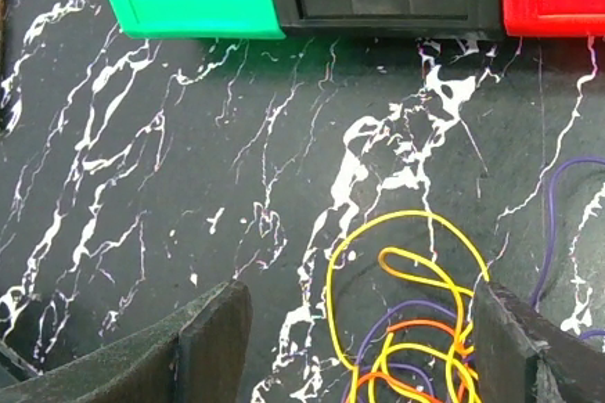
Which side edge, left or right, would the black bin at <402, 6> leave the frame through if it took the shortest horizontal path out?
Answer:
Right.
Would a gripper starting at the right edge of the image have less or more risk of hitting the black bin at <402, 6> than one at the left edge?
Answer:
More.
